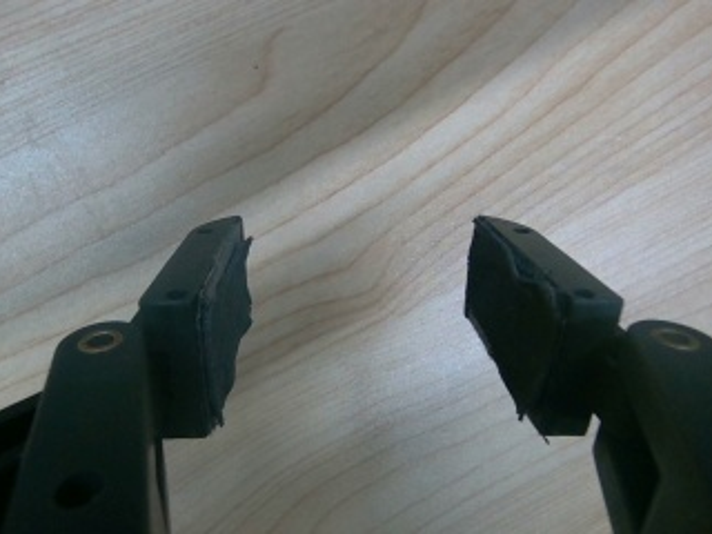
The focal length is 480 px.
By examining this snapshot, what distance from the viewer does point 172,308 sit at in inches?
2.92

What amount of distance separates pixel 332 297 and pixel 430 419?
4.4 centimetres

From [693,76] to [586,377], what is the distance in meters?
0.12

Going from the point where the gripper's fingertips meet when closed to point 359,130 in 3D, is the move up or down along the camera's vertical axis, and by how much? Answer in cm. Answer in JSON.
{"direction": "up", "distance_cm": 4.0}

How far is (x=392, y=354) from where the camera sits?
0.446 ft

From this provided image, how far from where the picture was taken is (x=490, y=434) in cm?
14.0

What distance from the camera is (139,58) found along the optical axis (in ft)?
0.41

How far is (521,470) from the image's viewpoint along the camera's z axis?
0.14 metres

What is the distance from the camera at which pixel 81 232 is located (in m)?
0.12

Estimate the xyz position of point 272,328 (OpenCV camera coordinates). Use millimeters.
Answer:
(-23, 17, 131)

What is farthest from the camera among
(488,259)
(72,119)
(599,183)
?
(599,183)

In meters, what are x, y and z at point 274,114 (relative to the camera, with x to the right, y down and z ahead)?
(-0.022, -0.042, 0.132)

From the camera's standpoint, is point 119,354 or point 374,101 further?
point 374,101

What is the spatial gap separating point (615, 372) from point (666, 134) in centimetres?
10.6

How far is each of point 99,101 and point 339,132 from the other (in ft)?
0.21

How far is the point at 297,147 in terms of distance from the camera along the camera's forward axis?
0.13 metres

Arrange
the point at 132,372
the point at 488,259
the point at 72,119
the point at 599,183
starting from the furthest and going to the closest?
1. the point at 599,183
2. the point at 72,119
3. the point at 488,259
4. the point at 132,372

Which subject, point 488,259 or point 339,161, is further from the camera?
point 339,161

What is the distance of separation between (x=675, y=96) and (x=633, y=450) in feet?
0.41

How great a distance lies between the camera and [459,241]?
0.458 feet

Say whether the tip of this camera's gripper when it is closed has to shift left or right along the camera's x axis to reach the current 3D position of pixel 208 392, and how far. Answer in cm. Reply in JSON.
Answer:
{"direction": "left", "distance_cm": 2.8}

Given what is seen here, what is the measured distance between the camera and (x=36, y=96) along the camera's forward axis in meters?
0.12

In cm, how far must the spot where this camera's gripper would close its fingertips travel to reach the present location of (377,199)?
3.2

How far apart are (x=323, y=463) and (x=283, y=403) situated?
2.0 cm

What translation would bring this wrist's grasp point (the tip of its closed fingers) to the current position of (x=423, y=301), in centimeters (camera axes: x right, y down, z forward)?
(1.6, 0.8, 2.6)

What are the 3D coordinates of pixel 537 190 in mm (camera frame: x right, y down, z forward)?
(52, -22, 143)
